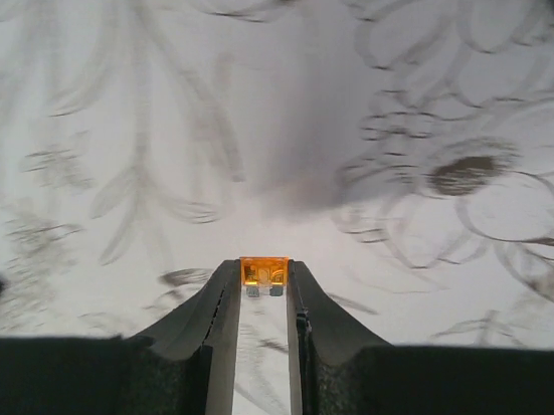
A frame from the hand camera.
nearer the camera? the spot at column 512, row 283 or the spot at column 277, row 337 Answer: the spot at column 512, row 283
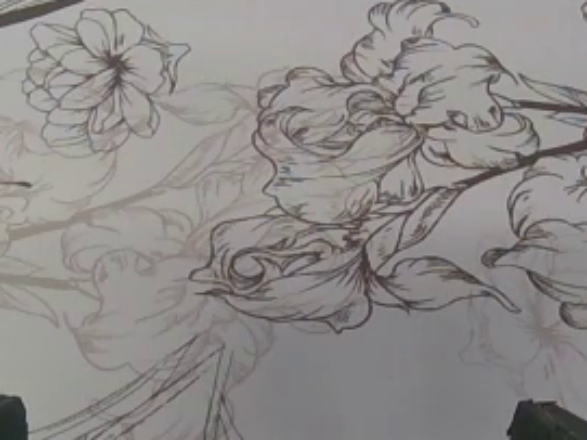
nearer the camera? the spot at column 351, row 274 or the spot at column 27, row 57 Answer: the spot at column 351, row 274
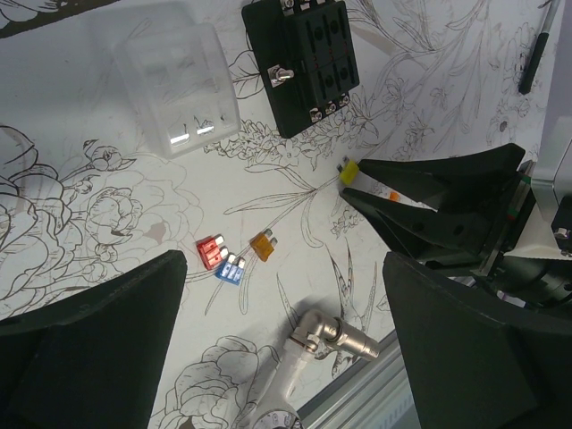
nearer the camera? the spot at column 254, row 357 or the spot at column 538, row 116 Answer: the spot at column 254, row 357
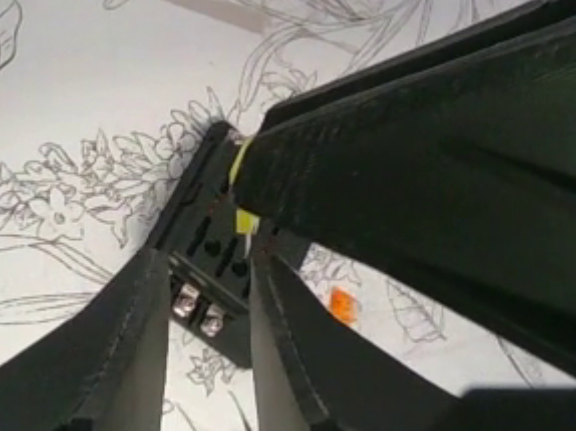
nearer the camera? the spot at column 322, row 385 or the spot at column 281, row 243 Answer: the spot at column 322, row 385
